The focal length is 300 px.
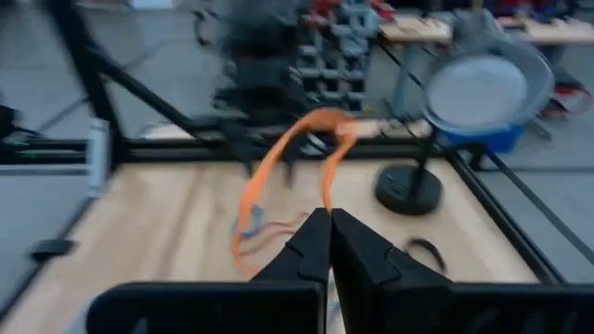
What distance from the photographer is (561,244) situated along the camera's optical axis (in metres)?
1.496

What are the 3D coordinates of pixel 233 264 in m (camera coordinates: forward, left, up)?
(0.451, 0.097, -0.144)

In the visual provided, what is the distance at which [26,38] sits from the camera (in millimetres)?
4334

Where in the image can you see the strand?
(327, 200)

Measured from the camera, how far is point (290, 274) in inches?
2.42

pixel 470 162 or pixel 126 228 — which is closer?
pixel 126 228

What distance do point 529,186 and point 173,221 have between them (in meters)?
2.084

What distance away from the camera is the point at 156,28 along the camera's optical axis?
4352 millimetres

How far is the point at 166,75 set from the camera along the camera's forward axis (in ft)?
10.390

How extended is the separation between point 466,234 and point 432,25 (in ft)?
6.794

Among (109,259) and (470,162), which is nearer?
(109,259)

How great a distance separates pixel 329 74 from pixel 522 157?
4.813 feet

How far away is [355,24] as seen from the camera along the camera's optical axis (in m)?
1.941

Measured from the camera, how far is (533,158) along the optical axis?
2.074 meters

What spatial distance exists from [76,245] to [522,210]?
203.2 cm

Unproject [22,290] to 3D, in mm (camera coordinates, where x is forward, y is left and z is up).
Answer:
(412, 378, -168)

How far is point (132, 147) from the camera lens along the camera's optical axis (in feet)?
2.218

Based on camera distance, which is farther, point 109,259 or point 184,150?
point 184,150
